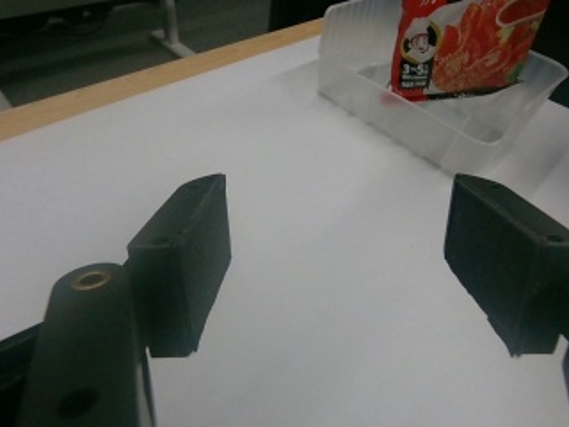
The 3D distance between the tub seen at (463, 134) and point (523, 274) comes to 314 millimeters.
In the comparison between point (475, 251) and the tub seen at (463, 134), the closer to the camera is point (475, 251).
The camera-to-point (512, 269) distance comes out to 77 millimeters.
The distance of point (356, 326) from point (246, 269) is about 90 millimeters.
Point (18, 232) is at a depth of 296 millimeters.
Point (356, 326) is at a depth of 265 millimeters.
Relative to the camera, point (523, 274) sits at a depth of 74 millimeters.
